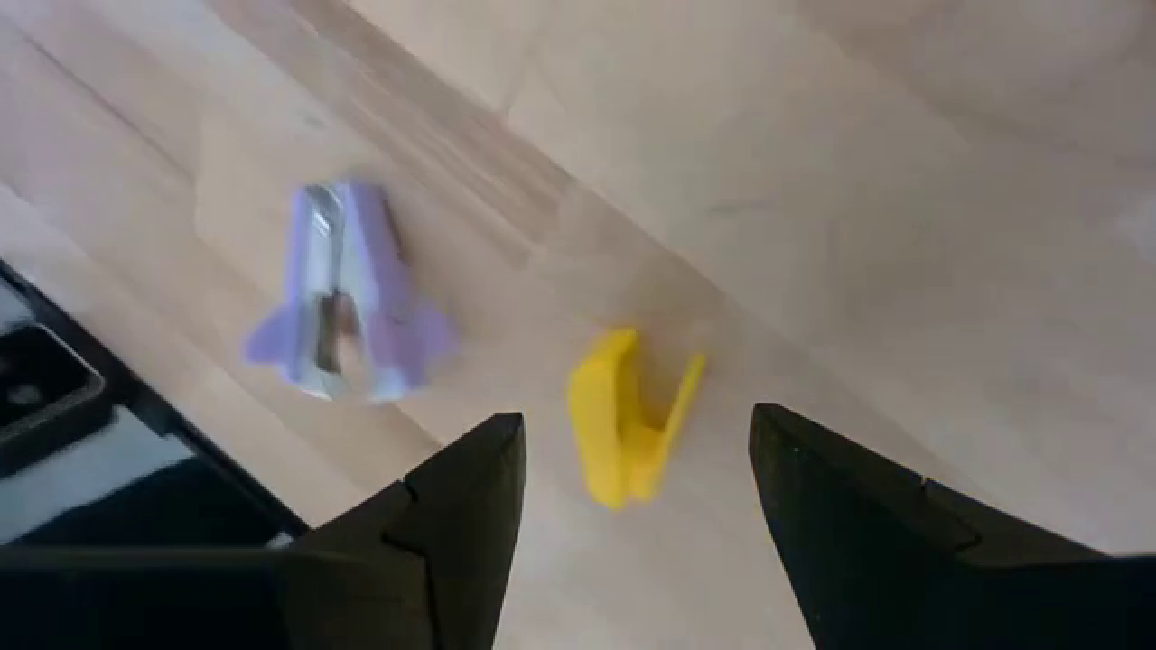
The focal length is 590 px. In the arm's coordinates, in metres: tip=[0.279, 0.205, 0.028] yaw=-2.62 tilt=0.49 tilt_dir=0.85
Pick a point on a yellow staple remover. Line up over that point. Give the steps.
Yellow staple remover: at (622, 419)
Where the gripper would land: (683, 360)
Error right in the picture ≈ -0.008 m
Error up in the picture ≈ -0.008 m
Picture right, in the arm's axes = (cos(yaw), sin(yaw)) = (cos(-2.62), sin(-2.62)) = (-0.867, -0.498)
Picture up, in the arm's axes = (-sin(yaw), cos(yaw)) = (0.498, -0.867)
Move = error right × picture right + error up × picture up = -0.008 × (-0.867, -0.498) + (-0.008) × (0.498, -0.867) = (0.003, 0.011) m
New position = tip + move = (0.279, 0.205) + (0.003, 0.011) = (0.282, 0.216) m
Length of the move = √(0.003² + 0.011²) = 0.011 m
Already lined up (within 0.02 m)? 0.011 < 0.02, so yes
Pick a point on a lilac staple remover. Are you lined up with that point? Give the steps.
Lilac staple remover: at (345, 289)
Where the gripper would land: (683, 360)
Error right in the picture ≈ -0.079 m
Error up in the picture ≈ 0.009 m
Picture right, in the arm's axes = (cos(yaw), sin(yaw)) = (cos(-2.62), sin(-2.62)) = (-0.867, -0.498)
Picture up, in the arm's axes = (-sin(yaw), cos(yaw)) = (0.498, -0.867)
Move = error right × picture right + error up × picture up = -0.079 × (-0.867, -0.498) + 0.009 × (0.498, -0.867) = (0.073, 0.032) m
New position = tip + move = (0.279, 0.205) + (0.073, 0.032) = (0.352, 0.237) m
Length of the move = √(0.073² + 0.032²) = 0.080 m
Lined up (within 0.02 m)? 0.080 ≥ 0.02, so no
